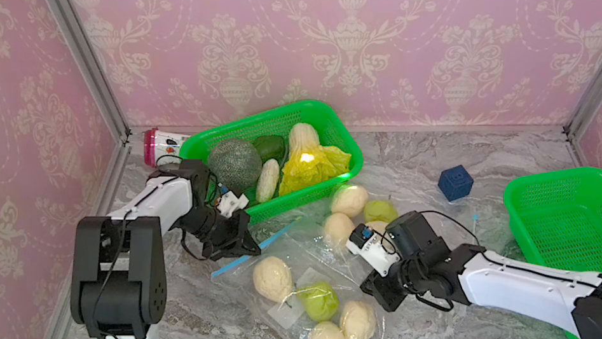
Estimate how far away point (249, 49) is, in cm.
107.2
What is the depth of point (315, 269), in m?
0.924
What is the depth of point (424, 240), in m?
0.725
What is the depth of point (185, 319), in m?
0.911
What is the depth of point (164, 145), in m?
1.100
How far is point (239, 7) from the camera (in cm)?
99.1
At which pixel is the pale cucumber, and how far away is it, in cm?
(268, 179), 107.2 cm
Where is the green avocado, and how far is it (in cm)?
(275, 147), 111.6 cm
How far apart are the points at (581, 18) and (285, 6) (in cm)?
63.6
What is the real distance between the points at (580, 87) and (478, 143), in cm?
27.5
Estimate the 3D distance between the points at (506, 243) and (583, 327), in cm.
57.2
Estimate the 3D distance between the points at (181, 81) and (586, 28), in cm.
93.2
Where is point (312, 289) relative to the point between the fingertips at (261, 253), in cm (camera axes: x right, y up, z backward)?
10.3, -5.3, 7.6
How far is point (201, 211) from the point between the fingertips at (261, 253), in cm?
17.2
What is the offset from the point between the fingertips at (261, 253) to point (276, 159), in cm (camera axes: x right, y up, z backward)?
1.3, 19.2, -17.6
